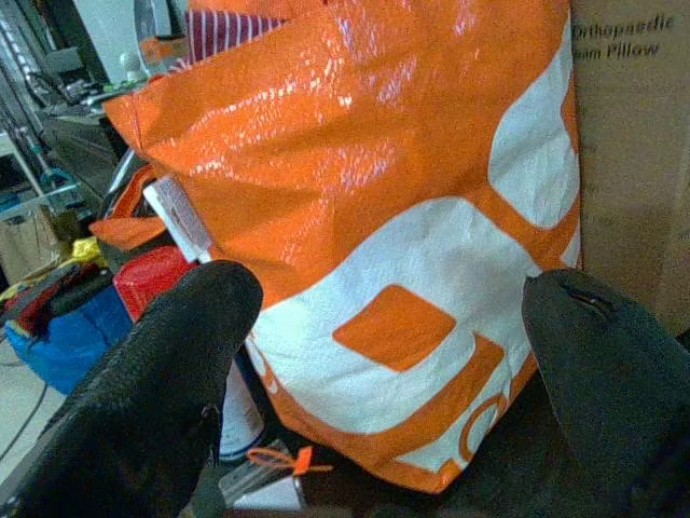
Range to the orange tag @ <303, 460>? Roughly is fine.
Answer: 36 cm
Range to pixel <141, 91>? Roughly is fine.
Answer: 21 cm
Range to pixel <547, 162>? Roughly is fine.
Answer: 29 cm
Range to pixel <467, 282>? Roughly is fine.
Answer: 27 cm
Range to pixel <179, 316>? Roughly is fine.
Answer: 7 cm
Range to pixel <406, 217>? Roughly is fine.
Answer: 24 cm
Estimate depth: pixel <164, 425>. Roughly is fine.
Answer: 6 cm
